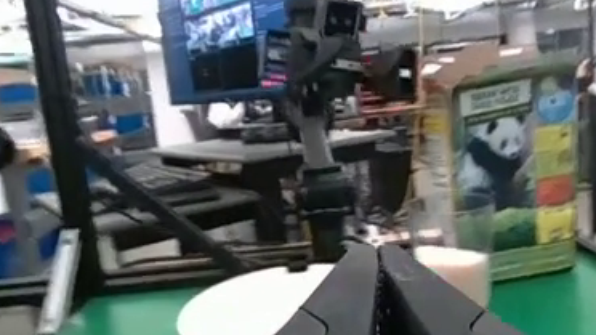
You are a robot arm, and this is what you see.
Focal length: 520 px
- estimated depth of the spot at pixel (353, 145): 137.5 centimeters
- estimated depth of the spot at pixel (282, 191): 121.0 centimeters
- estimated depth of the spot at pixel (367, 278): 8.5 centimeters
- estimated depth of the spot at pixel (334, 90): 60.1 centimeters
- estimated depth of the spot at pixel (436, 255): 48.7 centimeters
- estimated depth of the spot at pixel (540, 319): 54.6 centimeters
